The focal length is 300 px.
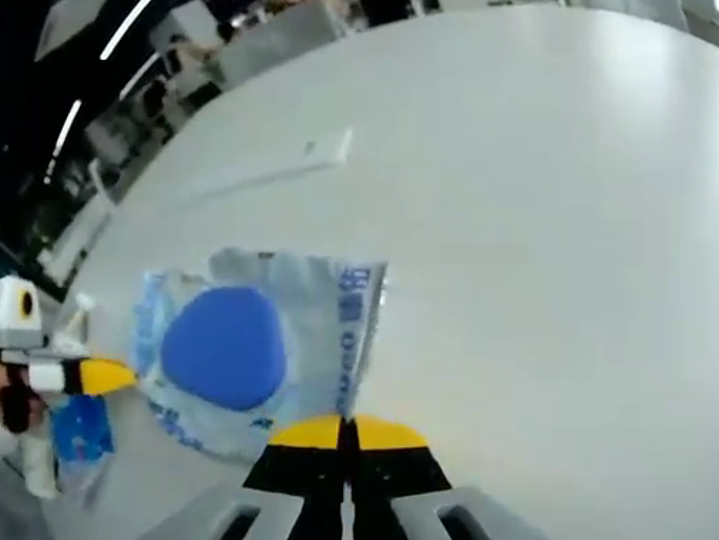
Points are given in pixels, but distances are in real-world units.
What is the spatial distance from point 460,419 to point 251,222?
0.210 meters

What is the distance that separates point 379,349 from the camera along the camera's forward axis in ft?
0.439

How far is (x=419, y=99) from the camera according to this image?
25.3 cm

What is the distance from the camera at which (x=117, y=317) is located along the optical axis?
265 millimetres

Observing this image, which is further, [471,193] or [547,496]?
[471,193]

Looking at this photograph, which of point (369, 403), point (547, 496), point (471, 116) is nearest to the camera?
point (547, 496)

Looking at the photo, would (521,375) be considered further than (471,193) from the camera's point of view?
No

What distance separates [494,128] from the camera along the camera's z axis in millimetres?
189

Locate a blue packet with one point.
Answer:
[90, 446]

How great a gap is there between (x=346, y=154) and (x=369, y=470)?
22.6 centimetres

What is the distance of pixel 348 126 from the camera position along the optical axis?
10.57 inches

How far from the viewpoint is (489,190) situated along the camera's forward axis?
161 millimetres

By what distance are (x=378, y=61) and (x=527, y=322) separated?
1.373 feet

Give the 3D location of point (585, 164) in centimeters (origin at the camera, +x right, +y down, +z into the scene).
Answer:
(14.3, -6.7, 14.2)

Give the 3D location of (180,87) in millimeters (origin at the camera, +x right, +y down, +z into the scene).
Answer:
(-1885, -2005, 2391)

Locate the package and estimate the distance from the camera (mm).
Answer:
(325,319), 142 mm

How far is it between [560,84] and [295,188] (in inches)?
10.54

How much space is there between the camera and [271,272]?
0.170 metres

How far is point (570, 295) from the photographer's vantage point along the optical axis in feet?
0.363

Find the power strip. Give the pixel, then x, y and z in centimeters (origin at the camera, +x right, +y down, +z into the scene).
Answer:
[275,170], at (-8.0, -9.7, 27.3)
